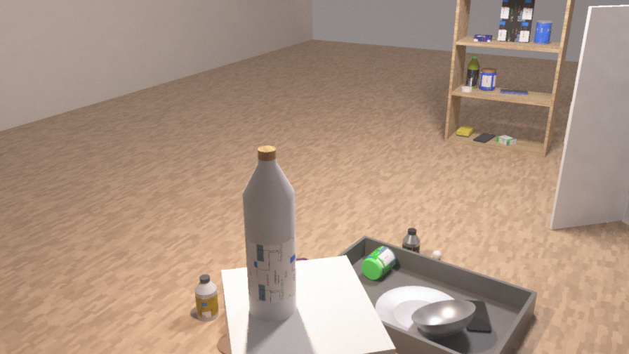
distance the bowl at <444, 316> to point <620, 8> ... 1.20 m
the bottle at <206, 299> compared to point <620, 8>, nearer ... The bottle at <206, 299>
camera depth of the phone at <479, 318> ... 1.65 m
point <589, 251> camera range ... 2.03 m
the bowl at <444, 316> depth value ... 1.65 m
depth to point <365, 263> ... 1.84 m
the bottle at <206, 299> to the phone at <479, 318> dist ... 0.80 m
